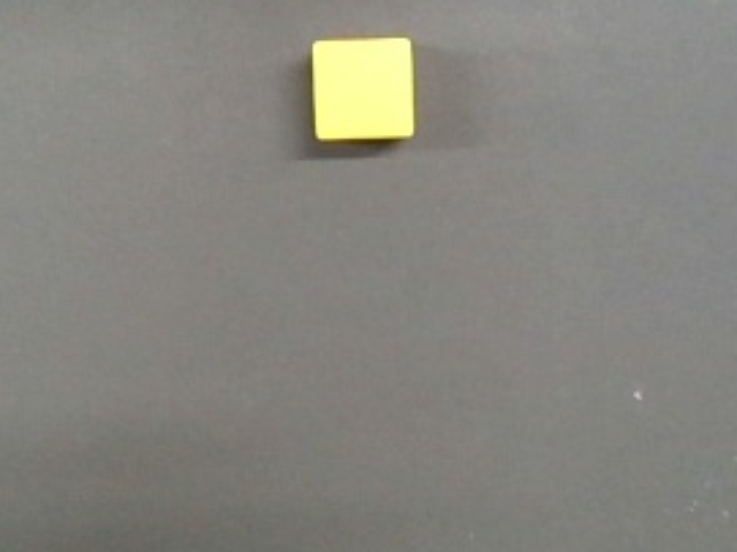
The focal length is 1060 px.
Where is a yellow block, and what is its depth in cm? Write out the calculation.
Pixel: (365, 77)
Edge pixels: (364, 39), (364, 140)
Span in pixels = 140 − 39 = 101 px
Actual span ≈ 5.0 cm
Depth = focal length × actual span / span in pixels = 1060 × 5.0 / 101 = 52.5 cm
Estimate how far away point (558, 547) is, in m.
0.606
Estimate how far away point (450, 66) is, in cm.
57.8
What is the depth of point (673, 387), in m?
0.591
